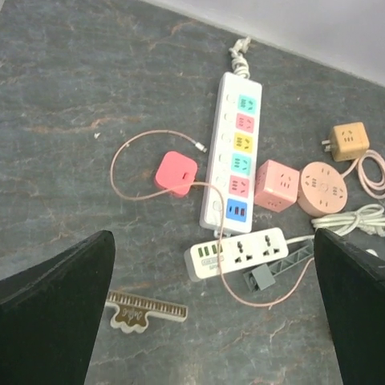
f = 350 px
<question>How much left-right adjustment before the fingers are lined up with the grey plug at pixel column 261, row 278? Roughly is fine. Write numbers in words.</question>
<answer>right by seven centimetres</answer>
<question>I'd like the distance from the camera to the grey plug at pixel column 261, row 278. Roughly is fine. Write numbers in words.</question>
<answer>fifty-two centimetres</answer>
